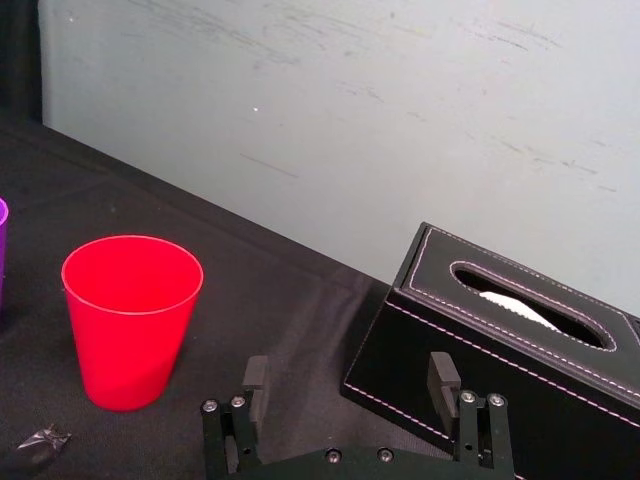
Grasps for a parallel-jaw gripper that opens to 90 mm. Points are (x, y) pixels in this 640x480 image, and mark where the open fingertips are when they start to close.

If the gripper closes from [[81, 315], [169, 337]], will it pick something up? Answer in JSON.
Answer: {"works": false, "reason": "too_narrow"}

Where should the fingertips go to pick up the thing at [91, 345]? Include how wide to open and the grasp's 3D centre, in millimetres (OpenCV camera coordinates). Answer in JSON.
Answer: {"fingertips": [[36, 313], [214, 316]], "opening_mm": 85, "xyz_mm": [-101, 36, 206]}

